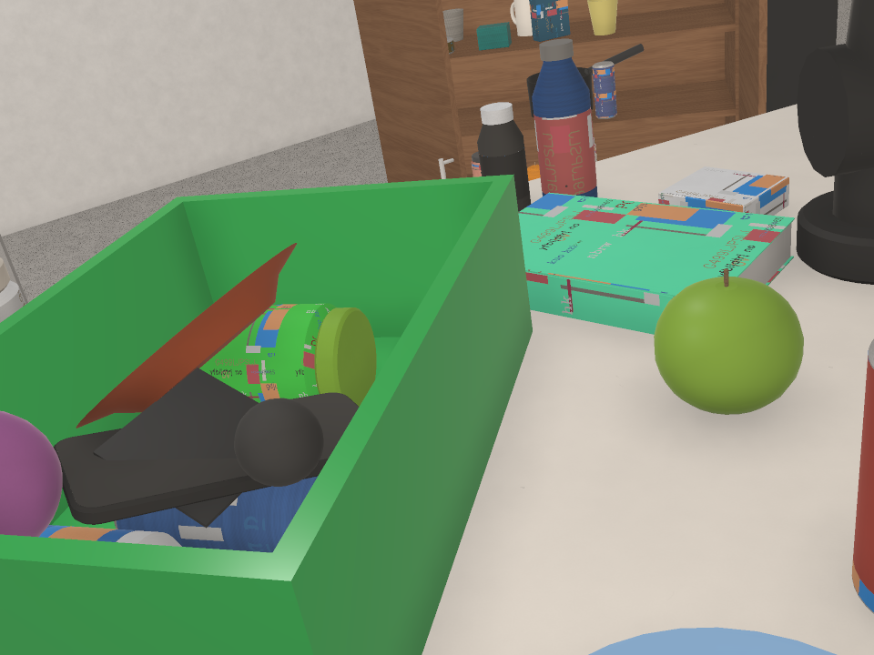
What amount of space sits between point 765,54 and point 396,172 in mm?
984

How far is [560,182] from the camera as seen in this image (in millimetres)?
844

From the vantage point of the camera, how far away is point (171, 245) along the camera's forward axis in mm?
648

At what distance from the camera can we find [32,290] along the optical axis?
3.006 m

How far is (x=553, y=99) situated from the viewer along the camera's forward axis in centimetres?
80.8

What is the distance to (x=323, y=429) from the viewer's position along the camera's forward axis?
459 mm

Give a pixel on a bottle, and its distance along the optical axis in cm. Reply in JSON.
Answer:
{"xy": [564, 124], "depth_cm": 81.6}

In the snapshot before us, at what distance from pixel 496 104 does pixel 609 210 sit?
0.571 ft

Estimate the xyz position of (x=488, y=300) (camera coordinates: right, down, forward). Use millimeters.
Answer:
(30, -16, 527)

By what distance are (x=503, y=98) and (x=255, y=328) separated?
212.4 cm

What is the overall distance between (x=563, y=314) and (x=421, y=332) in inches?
10.61

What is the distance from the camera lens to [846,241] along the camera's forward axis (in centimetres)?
63.0

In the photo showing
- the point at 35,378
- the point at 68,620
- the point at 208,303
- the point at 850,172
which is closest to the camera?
the point at 68,620

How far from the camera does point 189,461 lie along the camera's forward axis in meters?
0.420

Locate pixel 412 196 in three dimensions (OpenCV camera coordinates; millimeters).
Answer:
(-17, -90, 612)

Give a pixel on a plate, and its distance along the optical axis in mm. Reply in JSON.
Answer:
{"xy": [195, 342], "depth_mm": 426}

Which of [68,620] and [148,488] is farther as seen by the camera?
[148,488]

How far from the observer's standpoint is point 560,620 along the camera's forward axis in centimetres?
40.5

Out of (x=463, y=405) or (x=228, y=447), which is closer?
(x=228, y=447)
